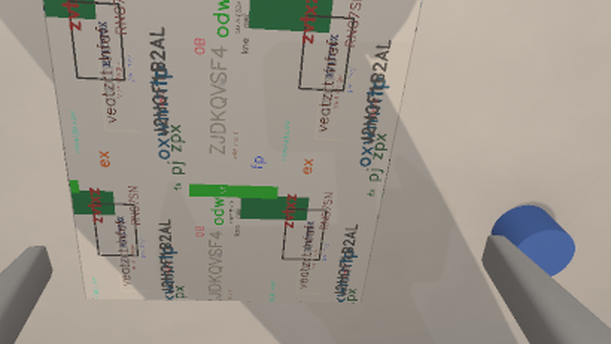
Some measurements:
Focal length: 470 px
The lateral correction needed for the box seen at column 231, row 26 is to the left.
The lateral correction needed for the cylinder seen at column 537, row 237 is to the right.
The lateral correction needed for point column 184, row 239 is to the left.
